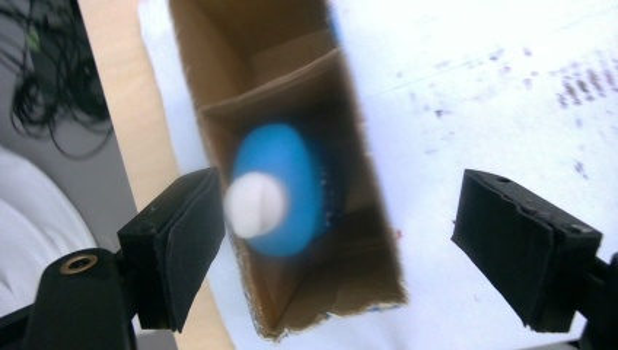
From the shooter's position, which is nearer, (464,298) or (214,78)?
(214,78)

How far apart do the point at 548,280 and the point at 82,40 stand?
1417 millimetres

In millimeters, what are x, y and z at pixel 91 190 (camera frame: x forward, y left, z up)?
(1199, 833, -57)

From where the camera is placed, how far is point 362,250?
0.334 metres

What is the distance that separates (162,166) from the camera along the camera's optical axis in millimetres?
406

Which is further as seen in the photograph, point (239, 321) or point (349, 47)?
point (239, 321)

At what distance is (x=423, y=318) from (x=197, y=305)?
10.51 inches

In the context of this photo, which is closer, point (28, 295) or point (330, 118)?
point (330, 118)

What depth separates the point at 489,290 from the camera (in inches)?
12.75

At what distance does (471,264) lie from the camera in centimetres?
32.6

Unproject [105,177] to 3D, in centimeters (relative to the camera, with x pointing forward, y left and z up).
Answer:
(118.6, 76.8, -0.7)

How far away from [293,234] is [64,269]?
0.414 ft

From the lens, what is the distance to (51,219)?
45.67 inches

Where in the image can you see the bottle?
(282, 187)

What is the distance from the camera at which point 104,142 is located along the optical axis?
1.184 m

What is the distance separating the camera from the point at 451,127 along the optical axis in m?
0.327

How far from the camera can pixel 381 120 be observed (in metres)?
0.339
